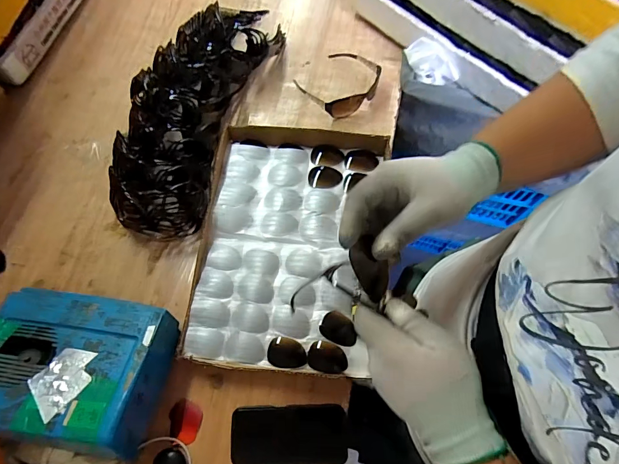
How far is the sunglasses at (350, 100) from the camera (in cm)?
76.5
